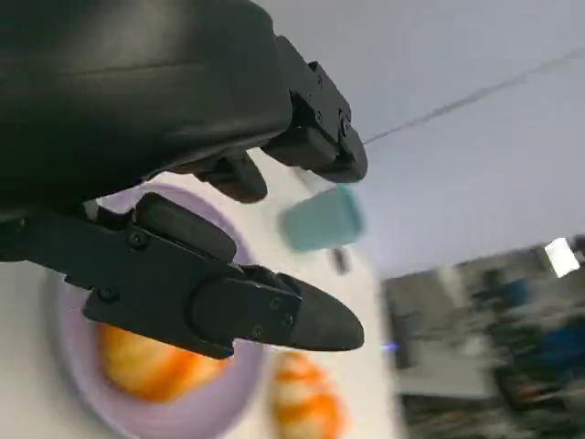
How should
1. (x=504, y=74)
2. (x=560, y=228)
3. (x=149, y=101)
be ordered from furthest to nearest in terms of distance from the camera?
(x=560, y=228) > (x=504, y=74) > (x=149, y=101)

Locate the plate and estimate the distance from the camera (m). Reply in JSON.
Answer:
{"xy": [214, 410], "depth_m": 0.279}

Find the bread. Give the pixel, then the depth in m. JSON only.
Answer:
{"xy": [147, 367], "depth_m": 0.231}

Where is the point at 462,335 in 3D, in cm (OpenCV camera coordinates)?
(97.6, 68.1, 212.3)

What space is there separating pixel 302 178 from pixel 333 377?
30.2cm

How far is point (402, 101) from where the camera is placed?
47.6cm

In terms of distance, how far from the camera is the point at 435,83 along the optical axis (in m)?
0.45

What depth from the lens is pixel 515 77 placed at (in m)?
0.43

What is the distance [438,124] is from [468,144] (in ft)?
0.19

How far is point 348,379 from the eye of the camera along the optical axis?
473 millimetres

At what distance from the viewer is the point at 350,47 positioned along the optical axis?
0.43 m

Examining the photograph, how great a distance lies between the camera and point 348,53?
43.5 cm

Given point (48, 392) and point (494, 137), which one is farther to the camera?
point (494, 137)

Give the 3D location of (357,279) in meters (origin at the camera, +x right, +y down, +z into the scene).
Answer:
(0.106, 0.103, 0.636)

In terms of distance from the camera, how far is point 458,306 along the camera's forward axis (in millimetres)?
2193

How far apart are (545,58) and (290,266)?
386 mm

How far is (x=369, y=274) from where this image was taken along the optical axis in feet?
2.28

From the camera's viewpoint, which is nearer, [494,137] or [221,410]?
[221,410]
